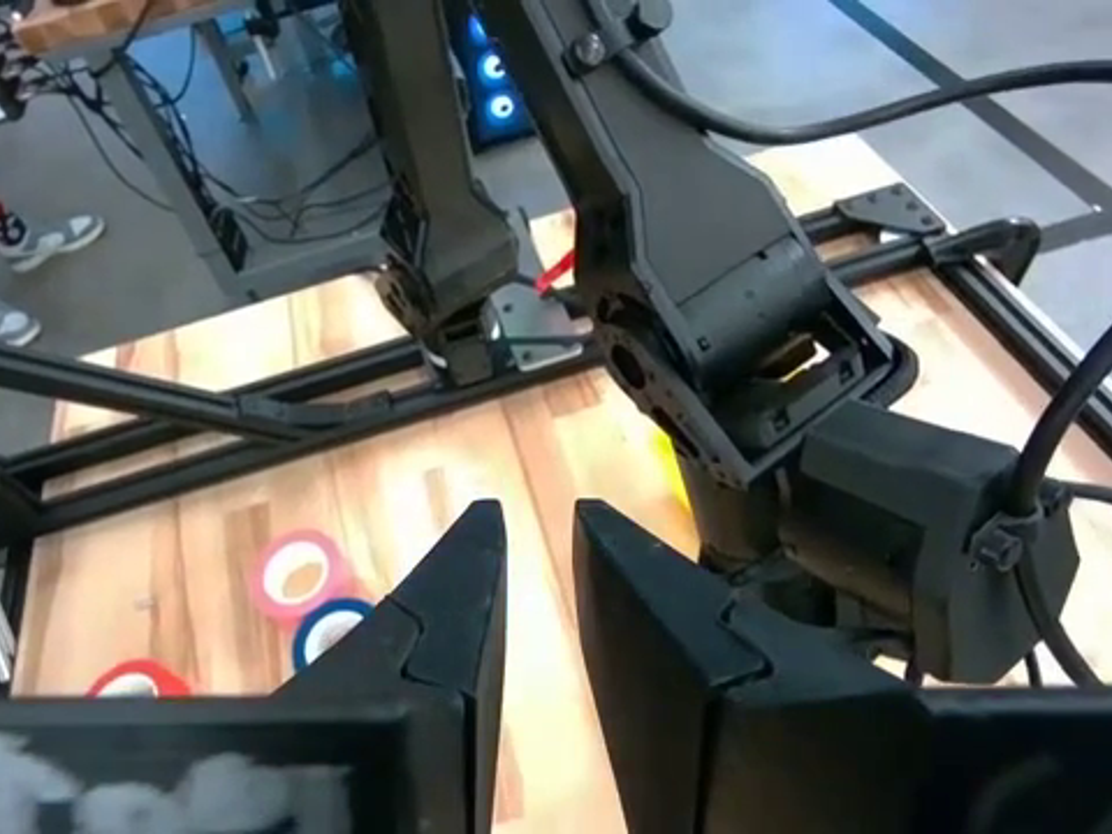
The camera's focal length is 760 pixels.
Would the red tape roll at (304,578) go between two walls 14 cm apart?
yes
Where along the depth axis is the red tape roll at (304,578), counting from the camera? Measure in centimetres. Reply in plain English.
The red tape roll at (304,578) appears at a camera distance of 50.8 cm.
